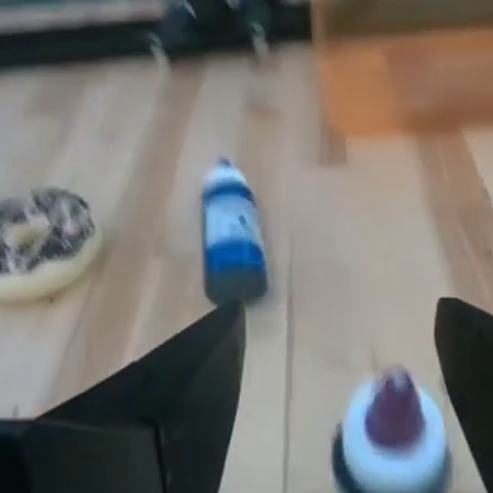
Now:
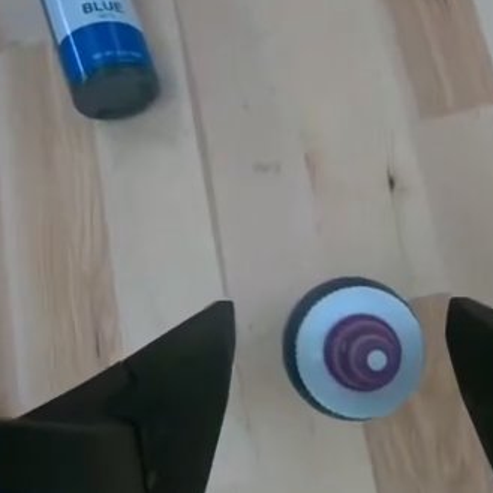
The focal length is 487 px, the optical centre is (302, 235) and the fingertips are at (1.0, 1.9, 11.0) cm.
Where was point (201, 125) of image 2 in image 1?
[292, 325]
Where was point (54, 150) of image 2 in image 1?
[177, 322]
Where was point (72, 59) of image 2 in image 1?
[212, 258]
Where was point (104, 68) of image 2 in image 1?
[234, 265]
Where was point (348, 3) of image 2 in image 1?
[417, 257]
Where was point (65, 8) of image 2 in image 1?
[218, 228]
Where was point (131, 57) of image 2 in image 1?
[252, 263]
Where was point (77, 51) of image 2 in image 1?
[216, 253]
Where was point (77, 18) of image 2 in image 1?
[222, 232]
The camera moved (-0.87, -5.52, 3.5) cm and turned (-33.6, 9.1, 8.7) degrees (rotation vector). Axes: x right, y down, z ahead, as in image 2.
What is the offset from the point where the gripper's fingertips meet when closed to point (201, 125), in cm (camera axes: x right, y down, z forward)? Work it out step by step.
Same point in image 1: (292, 325)
Lens distortion: small
Corrected for the turn = (292, 325) rotated by (33.6, -9.1, -8.7) degrees = (200, 34)
Parallax in y = 34 − 125 = -91 px
Pixels from centre = 34 − 235 = -201 px
Depth = (focal length × move down − pixels from centre × move ahead) ÷ parallax = (487 × (-5.52) − (-201) × 3.5) ÷ (-91) = (-2688.24 − (-703.5)) ÷ (-91) = -1984.74 ÷ (-91) = 21.8 cm
Right of the camera = (x − centre x) × depth ÷ focal length = (201 − 302) × 21.8 ÷ 487 = -4.5 cm
Down from the camera = (y − centre y) × depth ÷ focal length = (125 − 235) × 21.8 ÷ 487 = -4.9 cm
From the fingertips = (right, down, depth) − fingertips = (-4.5, -4.9, 21.8) − (1.0, 1.9, 11.0) = (-5.5, -6.8, 10.8) cm
Between the fingers? no
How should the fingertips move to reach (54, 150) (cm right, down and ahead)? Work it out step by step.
Same point in image 1: (177, 322)
Lens distortion: small
Corrected for the turn = (177, 322) rotated by (33.6, -9.1, -8.7) degrees = (71, 49)
Parallax in y = 49 − 150 = -101 px
Pixels from centre = 49 − 235 = -186 px
Depth = (focal length × move down − pixels from centre × move ahead) ÷ parallax = (487 × (-5.52) − (-186) × 3.5) ÷ (-101) = (-2688.24 − (-651)) ÷ (-101) = -2037.24 ÷ (-101) = 20.2 cm
Right of the camera = (x − centre x) × depth ÷ focal length = (54 − 302) × 20.2 ÷ 487 = -10.3 cm
Down from the camera = (y − centre y) × depth ÷ focal length = (150 − 235) × 20.2 ÷ 487 = -3.5 cm
From the fingertips = (right, down, depth) − fingertips = (-10.3, -3.5, 20.2) − (1.0, 1.9, 11.0) = (-11.3, -5.4, 9.2) cm
Between the fingers? no
